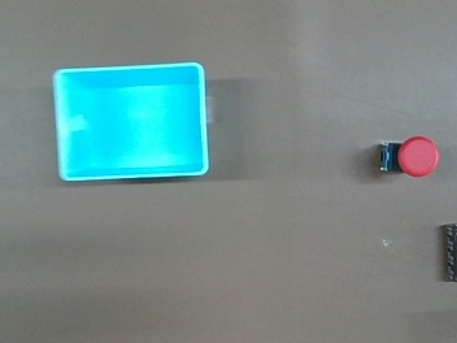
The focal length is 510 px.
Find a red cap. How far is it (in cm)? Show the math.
Pixel: (418, 157)
Opposite edges: (397, 156), (438, 156)
Apparent span = 438 - 397 = 41 px
Real span ≈ 3.9 cm
Distance from the camera = focal length · real span / apparent span = 510 · 3.9 / 41 = 48.5 cm
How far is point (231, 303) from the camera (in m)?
0.569
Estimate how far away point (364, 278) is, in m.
0.564
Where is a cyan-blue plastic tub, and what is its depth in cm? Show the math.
Pixel: (133, 120)
Opposite edges: (56, 125), (205, 118)
Apparent span = √((205 - 56)² + (125 - 118)²) = 149 px
Real span ≈ 15.6 cm
Distance from the camera = focal length · real span / apparent span = 510 · 15.6 / 149 = 53.4 cm
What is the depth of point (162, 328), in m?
0.572
